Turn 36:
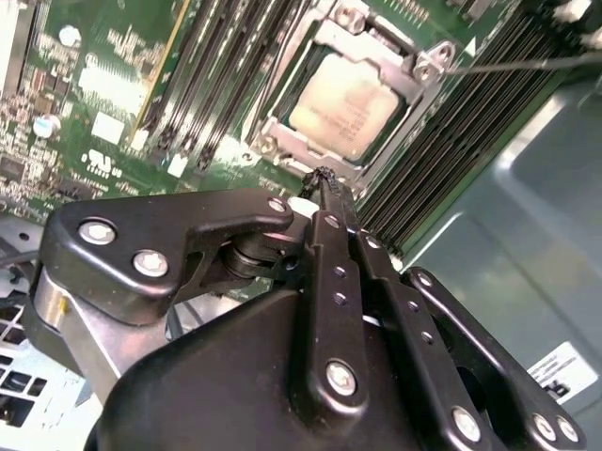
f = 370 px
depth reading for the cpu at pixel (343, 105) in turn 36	7 inches
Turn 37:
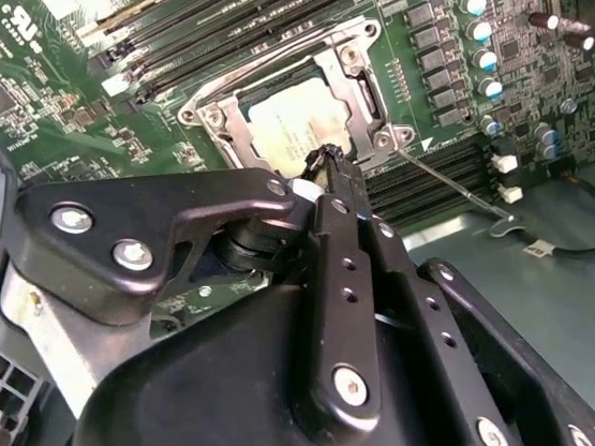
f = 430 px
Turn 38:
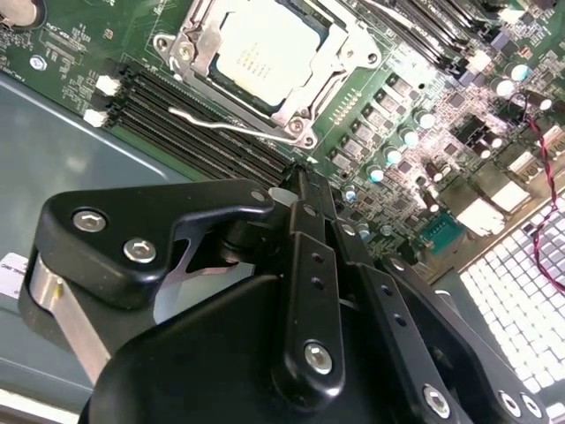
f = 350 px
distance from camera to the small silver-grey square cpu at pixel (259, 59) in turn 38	7 inches
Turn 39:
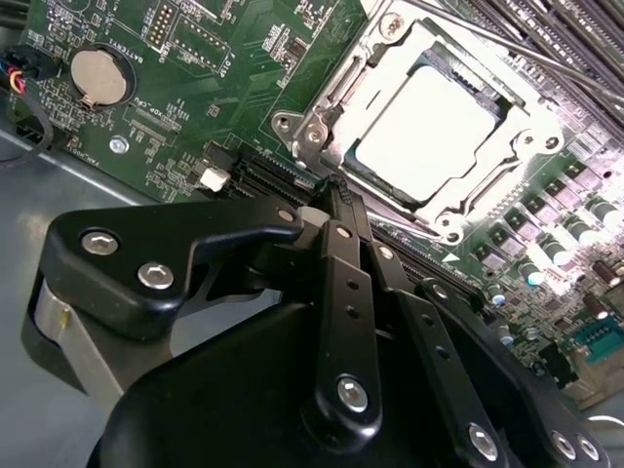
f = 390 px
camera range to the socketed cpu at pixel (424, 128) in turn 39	6 inches
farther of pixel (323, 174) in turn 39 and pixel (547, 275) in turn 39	pixel (547, 275) in turn 39
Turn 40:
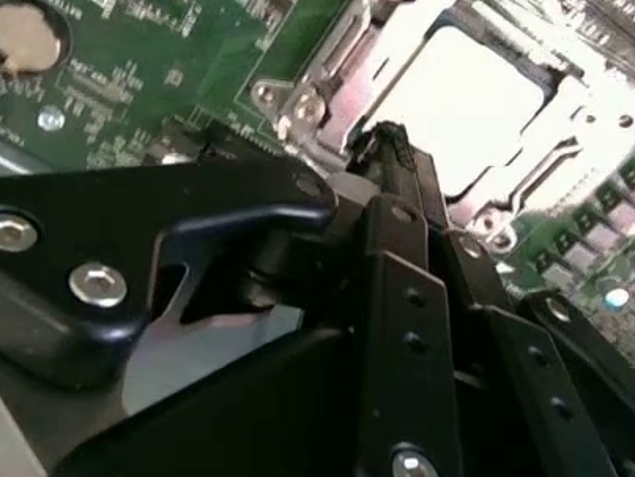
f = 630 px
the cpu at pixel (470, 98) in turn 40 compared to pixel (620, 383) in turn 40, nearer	pixel (620, 383) in turn 40
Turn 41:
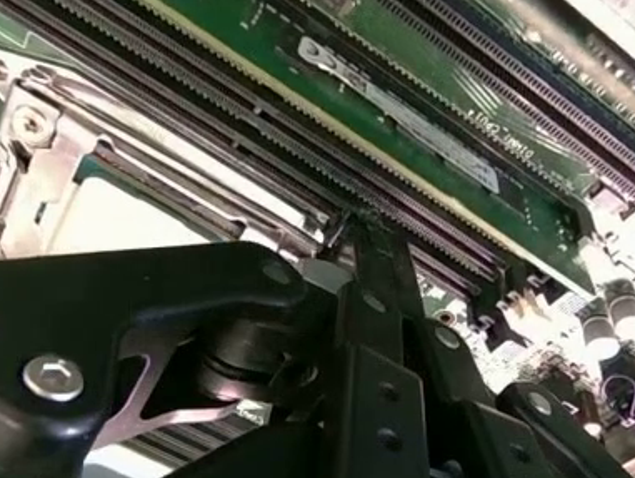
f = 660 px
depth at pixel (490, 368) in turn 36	4 inches
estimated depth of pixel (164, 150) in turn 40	8 inches
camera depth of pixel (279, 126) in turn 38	8 inches
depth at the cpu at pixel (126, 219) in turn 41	6 inches
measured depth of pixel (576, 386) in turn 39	8 inches
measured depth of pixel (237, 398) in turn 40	3 inches
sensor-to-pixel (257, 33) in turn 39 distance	5 inches
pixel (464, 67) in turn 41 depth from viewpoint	6 inches
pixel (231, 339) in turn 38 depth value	3 inches
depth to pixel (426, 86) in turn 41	6 inches
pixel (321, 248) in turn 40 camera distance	4 inches
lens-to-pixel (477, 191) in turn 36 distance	8 inches
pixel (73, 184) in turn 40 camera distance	4 inches
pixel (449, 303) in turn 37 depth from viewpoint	4 inches
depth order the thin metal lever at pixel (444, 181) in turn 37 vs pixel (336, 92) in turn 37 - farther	the thin metal lever at pixel (444, 181) in turn 37
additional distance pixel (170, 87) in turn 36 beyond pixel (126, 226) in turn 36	4 inches
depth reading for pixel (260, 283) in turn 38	3 inches
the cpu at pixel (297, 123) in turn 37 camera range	8 inches
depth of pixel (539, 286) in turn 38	7 inches
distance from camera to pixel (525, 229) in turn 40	8 inches
